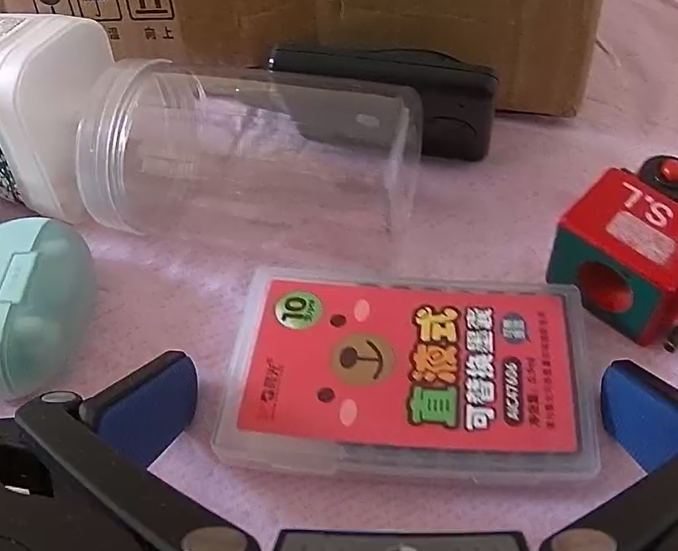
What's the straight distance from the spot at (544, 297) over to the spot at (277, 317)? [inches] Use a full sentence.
From the spot at (544, 297) to the spot at (277, 317) it is 2.8 inches.
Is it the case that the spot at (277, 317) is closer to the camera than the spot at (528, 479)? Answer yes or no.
no
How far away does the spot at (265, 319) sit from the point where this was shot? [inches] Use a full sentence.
The spot at (265, 319) lies at roughly 6.3 inches from the camera.
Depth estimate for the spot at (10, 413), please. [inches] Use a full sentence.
The camera is separated from the spot at (10, 413) by 6.1 inches.
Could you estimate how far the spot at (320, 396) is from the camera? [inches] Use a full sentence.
The distance from the camera to the spot at (320, 396) is 5.7 inches.
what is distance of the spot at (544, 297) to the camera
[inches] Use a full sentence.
The depth of the spot at (544, 297) is 6.3 inches.
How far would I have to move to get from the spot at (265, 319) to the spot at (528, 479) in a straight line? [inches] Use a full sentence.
The vector from the spot at (265, 319) to the spot at (528, 479) has a length of 3.0 inches.
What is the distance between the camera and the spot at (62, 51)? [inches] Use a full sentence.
The spot at (62, 51) sits 6.5 inches from the camera.
